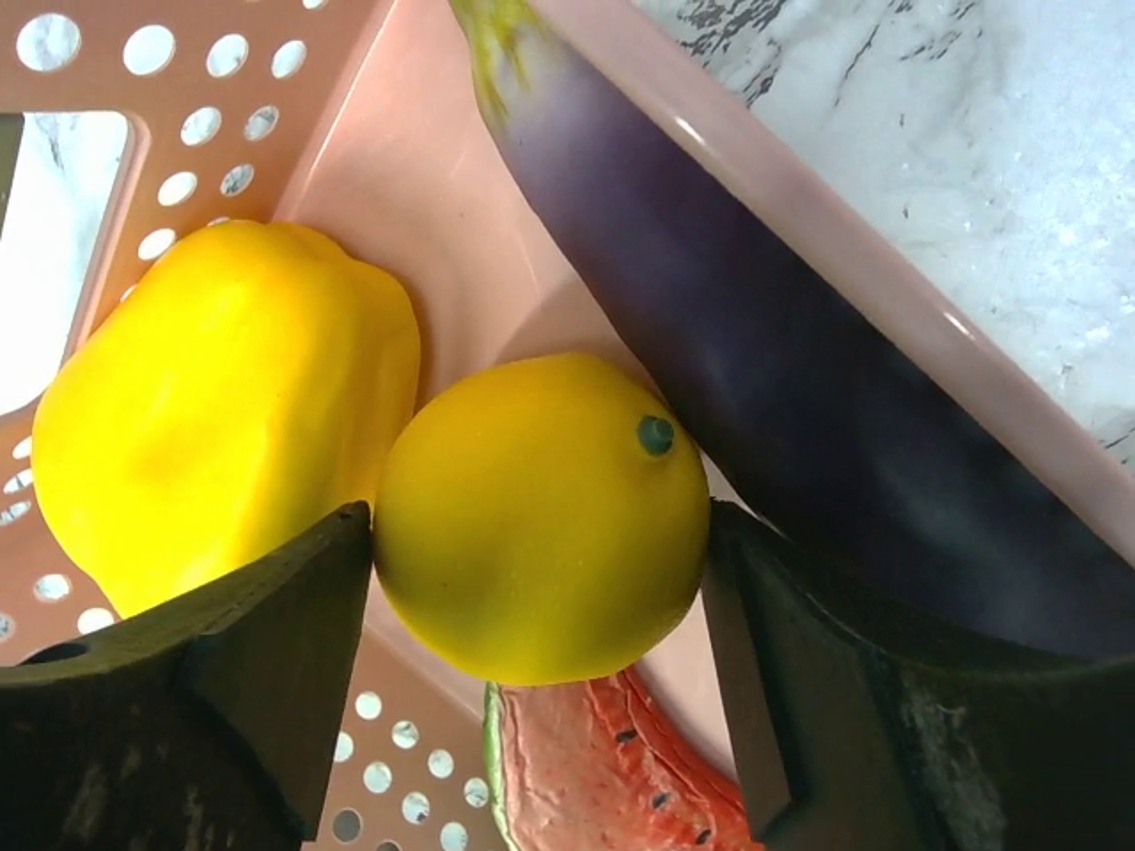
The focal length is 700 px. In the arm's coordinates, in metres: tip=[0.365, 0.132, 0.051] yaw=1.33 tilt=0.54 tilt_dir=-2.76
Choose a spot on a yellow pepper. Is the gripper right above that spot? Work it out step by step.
Yellow pepper: at (234, 406)
Spot straight below the gripper: (545, 521)
Offset right in the image: about -0.055 m
Offset up in the image: about 0.030 m
Image right, in the arm's axes = (cos(yaw), sin(yaw)) = (cos(1.33), sin(1.33)) = (0.238, 0.971)
Image up, in the arm's axes = (-sin(yaw), cos(yaw)) = (-0.971, 0.238)
Move = offset right * image right + offset up * image up = -0.055 * (0.238, 0.971) + 0.030 * (-0.971, 0.238) = (-0.042, -0.046) m
Target = tip + move = (0.365, 0.132) + (-0.042, -0.046) = (0.323, 0.086) m
Length of the move = sqrt((-0.042)^2 + (-0.046)^2) = 0.062 m
Lined up (within 0.02 m)? 0.062 >= 0.02, so no
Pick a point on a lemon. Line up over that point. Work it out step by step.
Lemon: at (541, 509)
Spot straight below the gripper: (545, 521)
Offset right in the image: about 0.010 m
Offset up in the image: about 0.021 m
Image right, in the arm's axes = (cos(yaw), sin(yaw)) = (cos(1.33), sin(1.33)) = (0.238, 0.971)
Image up, in the arm's axes = (-sin(yaw), cos(yaw)) = (-0.971, 0.238)
Move = offset right * image right + offset up * image up = 0.010 * (0.238, 0.971) + 0.021 * (-0.971, 0.238) = (-0.018, 0.015) m
Target = tip + move = (0.365, 0.132) + (-0.018, 0.015) = (0.347, 0.147) m
Length of the move = sqrt((-0.018)^2 + 0.015^2) = 0.023 m
Already lined up (within 0.02 m)? 0.023 >= 0.02, so no
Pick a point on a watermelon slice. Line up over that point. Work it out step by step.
Watermelon slice: at (593, 772)
Spot straight below the gripper: (545, 521)
Offset right in the image: about 0.005 m
Offset up in the image: about -0.089 m
Image right, in the arm's axes = (cos(yaw), sin(yaw)) = (cos(1.33), sin(1.33)) = (0.238, 0.971)
Image up, in the arm's axes = (-sin(yaw), cos(yaw)) = (-0.971, 0.238)
Move = offset right * image right + offset up * image up = 0.005 * (0.238, 0.971) + (-0.089) * (-0.971, 0.238) = (0.088, -0.016) m
Target = tip + move = (0.365, 0.132) + (0.088, -0.016) = (0.453, 0.116) m
Length of the move = sqrt(0.088^2 + (-0.016)^2) = 0.089 m
Already lined up (within 0.02 m)? 0.089 >= 0.02, so no
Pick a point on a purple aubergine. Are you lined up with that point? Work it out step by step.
Purple aubergine: at (834, 435)
Spot straight below the gripper: (545, 521)
Offset right in the image: about 0.054 m
Offset up in the image: about 0.032 m
Image right, in the arm's axes = (cos(yaw), sin(yaw)) = (cos(1.33), sin(1.33)) = (0.238, 0.971)
Image up, in the arm's axes = (-sin(yaw), cos(yaw)) = (-0.971, 0.238)
Move = offset right * image right + offset up * image up = 0.054 * (0.238, 0.971) + 0.032 * (-0.971, 0.238) = (-0.018, 0.060) m
Target = tip + move = (0.365, 0.132) + (-0.018, 0.060) = (0.347, 0.192) m
Length of the move = sqrt((-0.018)^2 + 0.060^2) = 0.063 m
Lined up (within 0.02 m)? 0.063 >= 0.02, so no
